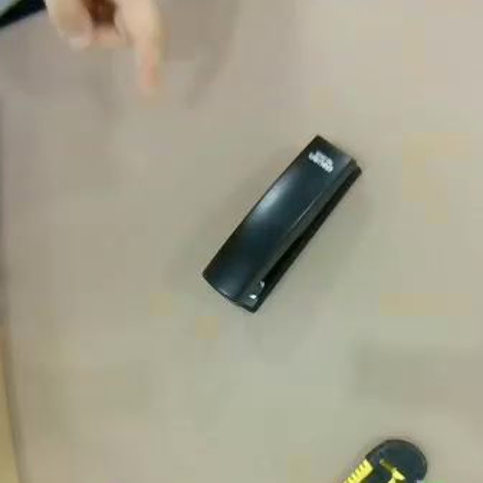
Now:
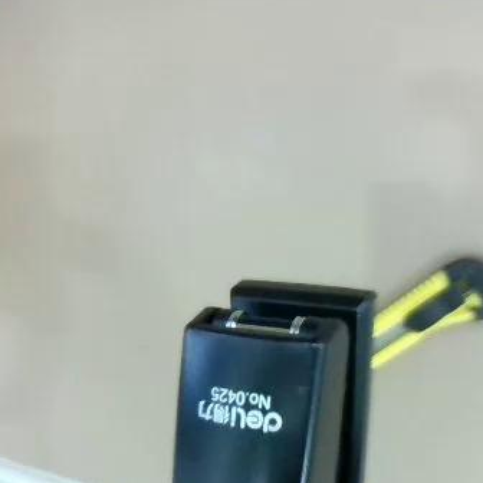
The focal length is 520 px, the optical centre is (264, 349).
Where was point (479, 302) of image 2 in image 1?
[402, 477]
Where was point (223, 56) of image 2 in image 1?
[175, 325]
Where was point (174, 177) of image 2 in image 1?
[161, 419]
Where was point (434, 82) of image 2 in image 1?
[328, 310]
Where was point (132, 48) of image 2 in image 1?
[114, 327]
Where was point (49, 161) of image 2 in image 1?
[74, 414]
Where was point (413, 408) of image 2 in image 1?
out of view
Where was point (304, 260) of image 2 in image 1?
[264, 468]
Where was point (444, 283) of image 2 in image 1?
[372, 467]
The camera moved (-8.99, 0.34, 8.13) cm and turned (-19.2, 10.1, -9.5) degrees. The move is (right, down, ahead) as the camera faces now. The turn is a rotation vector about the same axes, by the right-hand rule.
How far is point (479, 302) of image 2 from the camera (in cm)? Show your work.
Same point in image 1: (402, 477)
Lens distortion: too large to triangulate
Depth ≈ 26.4 cm
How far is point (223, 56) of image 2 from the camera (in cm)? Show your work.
Same point in image 1: (175, 325)
Lens distortion: too large to triangulate
Depth ≈ 24.0 cm
